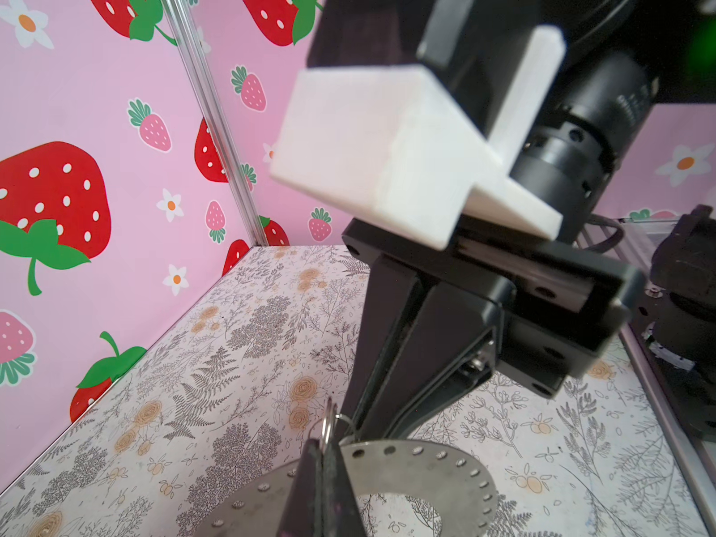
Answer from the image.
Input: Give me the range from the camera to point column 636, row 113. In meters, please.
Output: 0.140
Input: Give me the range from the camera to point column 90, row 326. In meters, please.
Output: 0.456
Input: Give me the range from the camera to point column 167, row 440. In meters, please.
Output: 0.364
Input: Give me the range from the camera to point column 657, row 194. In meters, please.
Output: 0.572
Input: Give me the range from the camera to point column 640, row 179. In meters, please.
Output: 0.568
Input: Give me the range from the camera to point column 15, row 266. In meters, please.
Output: 0.371
